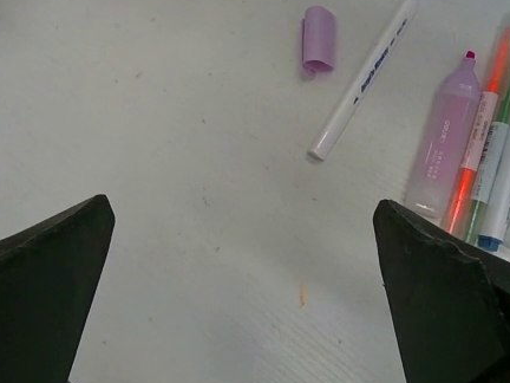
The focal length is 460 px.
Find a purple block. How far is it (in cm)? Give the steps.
Location: (319, 40)
Opposite edges: (318, 6), (318, 73)
Size in the image = 73 − 6 = 67 px
Real size ≈ 4.4 cm
Distance = focal length × real size / size in the image = 460 × 4.4 / 67 = 30.2 cm
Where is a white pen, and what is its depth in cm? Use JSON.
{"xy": [364, 78], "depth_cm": 29.4}
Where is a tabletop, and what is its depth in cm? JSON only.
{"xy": [121, 105], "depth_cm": 34.8}
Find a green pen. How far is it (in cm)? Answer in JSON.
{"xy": [505, 105], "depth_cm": 27.1}
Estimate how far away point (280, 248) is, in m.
0.295
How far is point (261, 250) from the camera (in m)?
0.298
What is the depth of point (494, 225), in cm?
25.7
